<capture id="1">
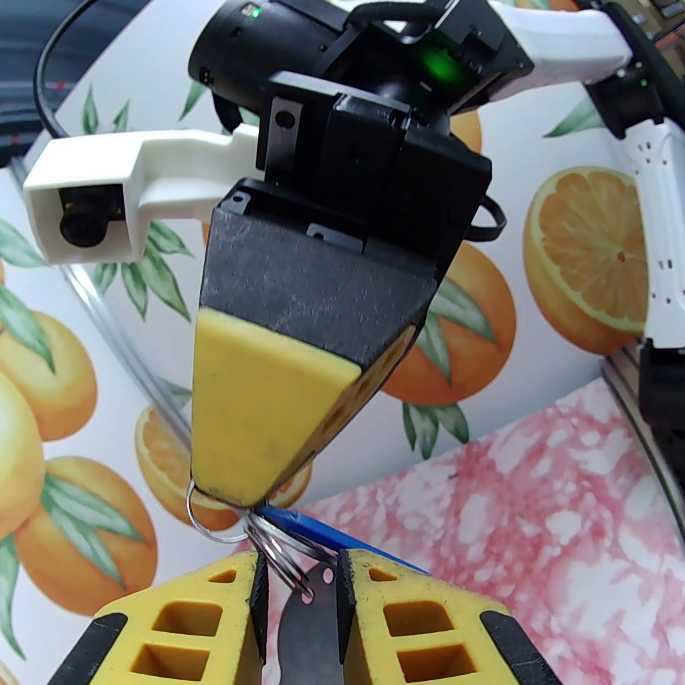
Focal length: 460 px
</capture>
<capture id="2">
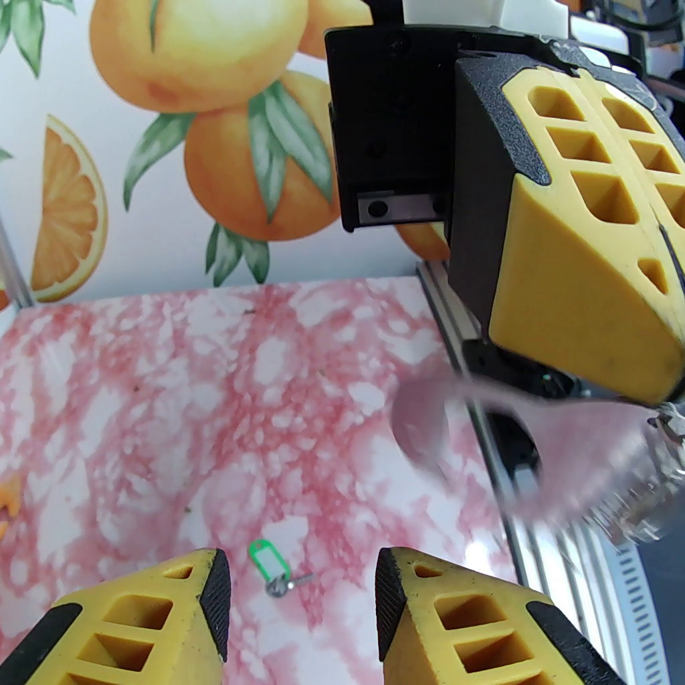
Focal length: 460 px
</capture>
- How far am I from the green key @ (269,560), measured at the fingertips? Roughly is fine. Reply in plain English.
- 12 inches in a straight line.
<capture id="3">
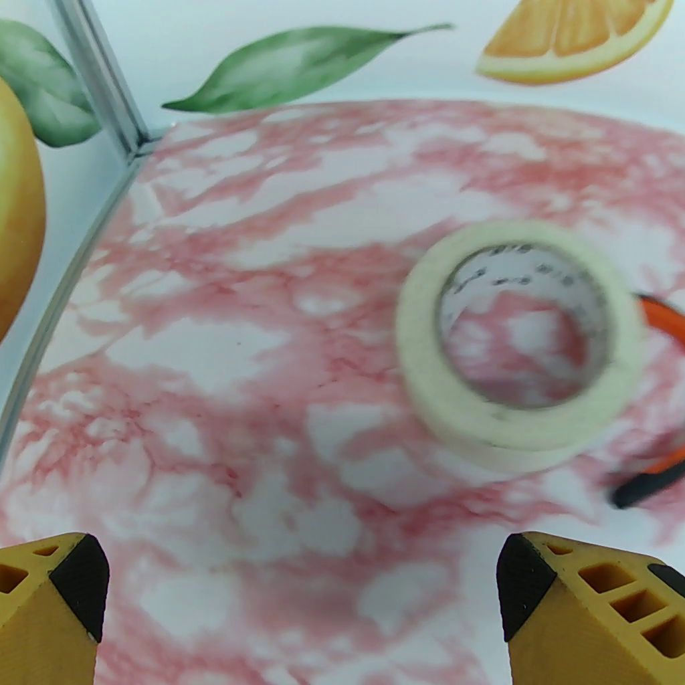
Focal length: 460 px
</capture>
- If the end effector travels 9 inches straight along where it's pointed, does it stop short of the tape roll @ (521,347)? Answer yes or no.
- no
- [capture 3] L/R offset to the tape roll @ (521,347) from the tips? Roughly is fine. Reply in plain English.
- Just about 5 inches right.
